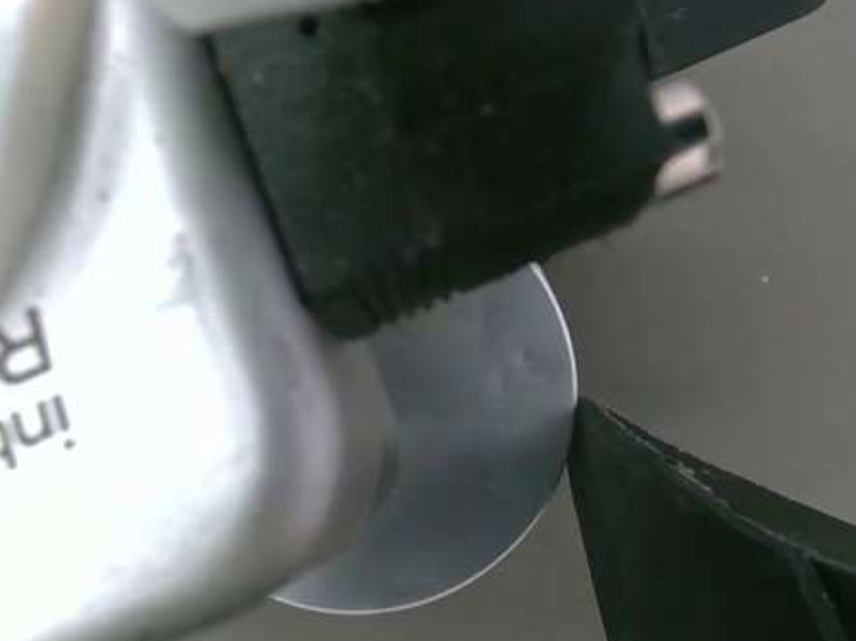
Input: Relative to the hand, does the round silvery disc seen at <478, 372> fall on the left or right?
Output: Right
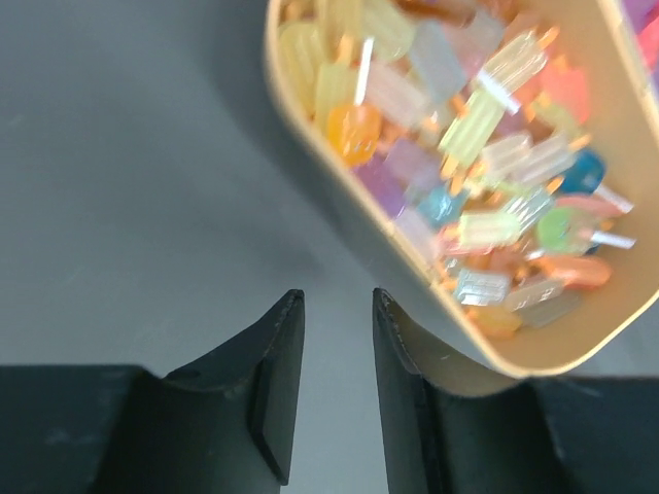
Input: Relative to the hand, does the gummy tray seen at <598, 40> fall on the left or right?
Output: Right
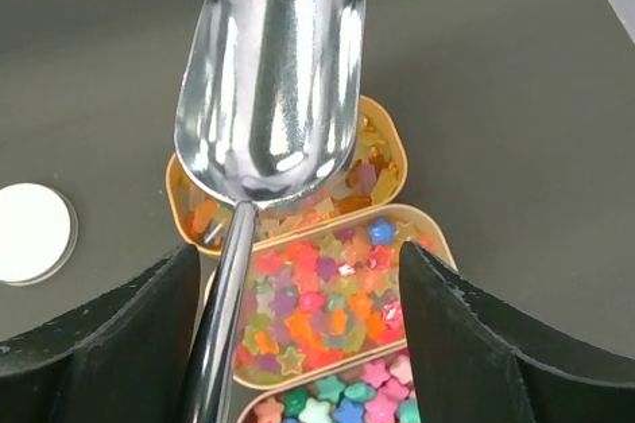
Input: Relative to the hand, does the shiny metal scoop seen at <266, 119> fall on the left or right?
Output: Left
